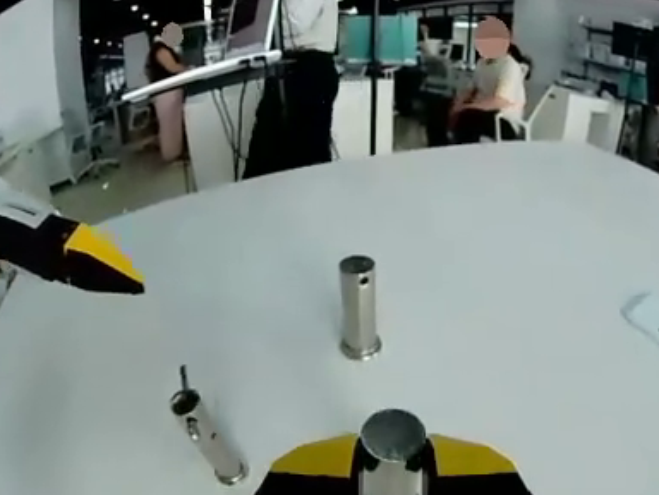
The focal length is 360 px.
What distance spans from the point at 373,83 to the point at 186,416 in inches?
71.59

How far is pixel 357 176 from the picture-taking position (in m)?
0.50

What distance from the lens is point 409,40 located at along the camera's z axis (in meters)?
1.55

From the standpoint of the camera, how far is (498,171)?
51.3cm

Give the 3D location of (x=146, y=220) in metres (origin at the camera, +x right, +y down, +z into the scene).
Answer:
(-0.240, -0.038, 0.433)

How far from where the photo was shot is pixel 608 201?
414mm

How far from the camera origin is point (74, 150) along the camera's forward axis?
337.9 centimetres

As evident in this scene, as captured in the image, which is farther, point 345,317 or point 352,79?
point 352,79

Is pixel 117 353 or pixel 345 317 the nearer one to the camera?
pixel 345 317

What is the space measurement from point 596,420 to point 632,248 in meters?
0.26

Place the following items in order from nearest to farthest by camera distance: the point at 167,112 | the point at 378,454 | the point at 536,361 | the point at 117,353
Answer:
1. the point at 378,454
2. the point at 536,361
3. the point at 117,353
4. the point at 167,112

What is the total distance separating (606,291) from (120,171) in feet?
14.37

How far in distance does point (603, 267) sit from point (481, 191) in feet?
0.64

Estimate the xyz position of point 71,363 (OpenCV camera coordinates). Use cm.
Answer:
(-20.8, 8.4, 22.3)

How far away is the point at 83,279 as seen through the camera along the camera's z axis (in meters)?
0.15

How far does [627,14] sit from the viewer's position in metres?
3.04

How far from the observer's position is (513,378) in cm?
19.0

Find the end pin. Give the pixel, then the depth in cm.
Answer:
[390, 490], 10.6 cm
